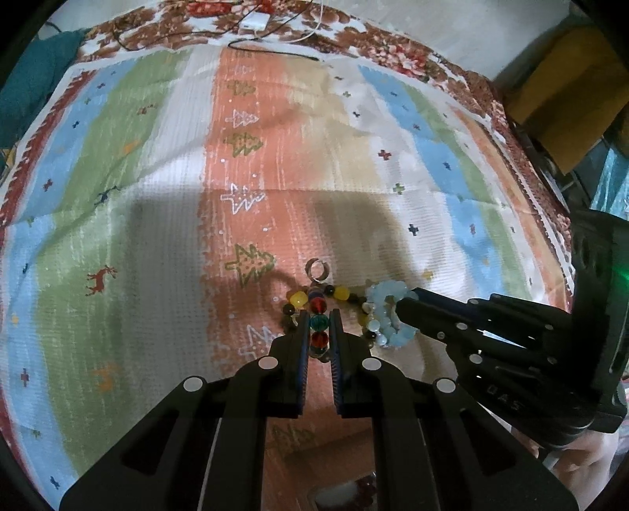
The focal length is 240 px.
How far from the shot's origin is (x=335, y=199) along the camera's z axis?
25.1 centimetres

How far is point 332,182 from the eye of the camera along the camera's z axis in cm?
25.9

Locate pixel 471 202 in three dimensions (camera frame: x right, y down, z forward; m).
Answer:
(0.267, -0.100, 0.352)

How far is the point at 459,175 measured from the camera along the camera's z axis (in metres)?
0.37

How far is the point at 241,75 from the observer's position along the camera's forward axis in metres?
0.29

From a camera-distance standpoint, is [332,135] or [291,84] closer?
[332,135]

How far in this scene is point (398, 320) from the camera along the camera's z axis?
0.16 m

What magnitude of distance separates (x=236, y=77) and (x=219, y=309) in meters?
0.34

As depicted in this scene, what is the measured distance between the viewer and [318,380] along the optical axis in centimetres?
17.8

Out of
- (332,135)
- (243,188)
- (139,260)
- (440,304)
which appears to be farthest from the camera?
(332,135)

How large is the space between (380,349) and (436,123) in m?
0.51

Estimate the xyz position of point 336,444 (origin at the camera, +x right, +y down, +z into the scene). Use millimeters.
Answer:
(15, 156, 160)

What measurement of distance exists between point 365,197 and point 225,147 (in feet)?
0.54

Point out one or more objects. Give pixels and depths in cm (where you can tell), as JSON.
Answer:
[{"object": "small silver ring", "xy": [317, 271]}, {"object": "striped cloth", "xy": [157, 196], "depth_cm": 18.2}, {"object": "cardboard box", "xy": [566, 98]}, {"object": "multicoloured bead bracelet", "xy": [319, 322]}]

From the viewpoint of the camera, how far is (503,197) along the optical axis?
1.431ft

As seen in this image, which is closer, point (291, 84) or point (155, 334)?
point (155, 334)

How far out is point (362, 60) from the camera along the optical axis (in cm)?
46.7

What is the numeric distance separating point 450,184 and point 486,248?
119mm
